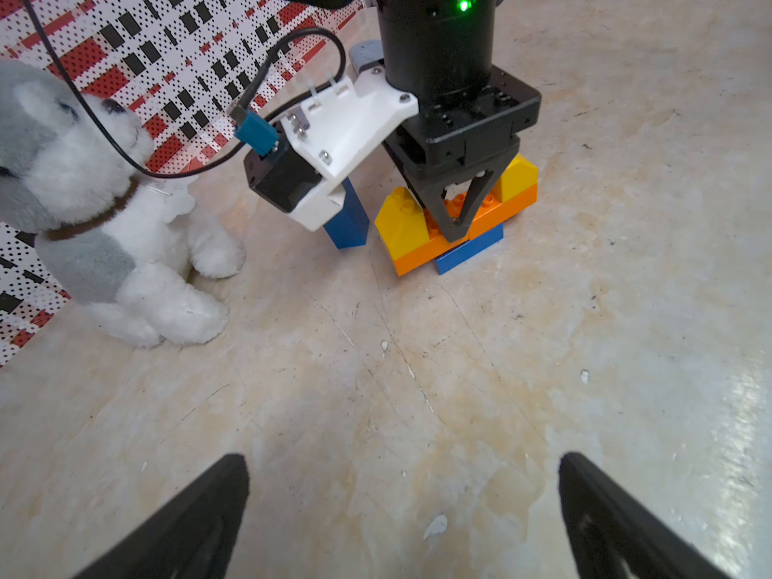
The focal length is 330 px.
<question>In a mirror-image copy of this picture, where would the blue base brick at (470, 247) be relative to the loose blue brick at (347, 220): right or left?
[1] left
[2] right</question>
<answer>[1]</answer>
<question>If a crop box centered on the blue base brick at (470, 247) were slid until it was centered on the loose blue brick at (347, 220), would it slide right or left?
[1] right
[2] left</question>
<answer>[2]</answer>
